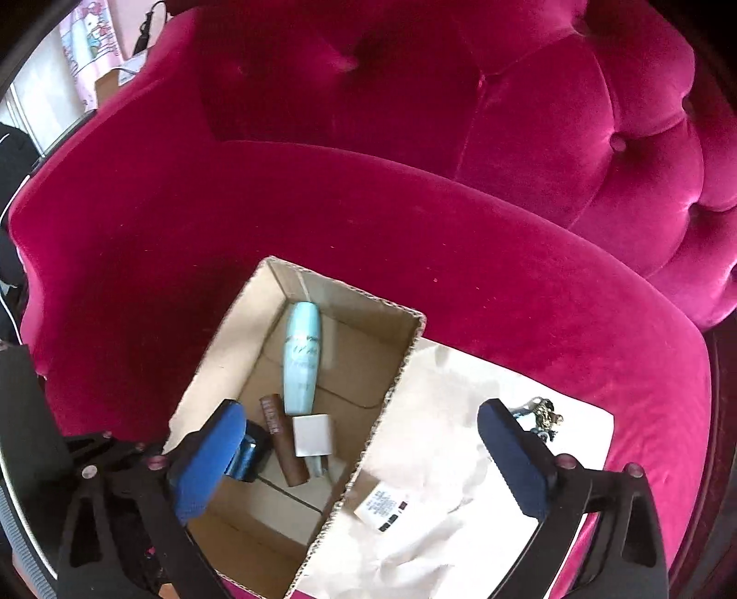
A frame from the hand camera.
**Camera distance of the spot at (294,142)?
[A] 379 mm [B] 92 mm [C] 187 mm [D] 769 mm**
A

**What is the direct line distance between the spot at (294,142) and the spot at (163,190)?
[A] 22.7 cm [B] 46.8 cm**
A

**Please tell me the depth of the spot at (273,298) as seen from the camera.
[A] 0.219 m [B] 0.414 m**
A

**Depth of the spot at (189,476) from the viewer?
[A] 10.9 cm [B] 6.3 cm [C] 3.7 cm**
B

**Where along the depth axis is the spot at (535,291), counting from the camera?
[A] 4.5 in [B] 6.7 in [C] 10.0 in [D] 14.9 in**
C

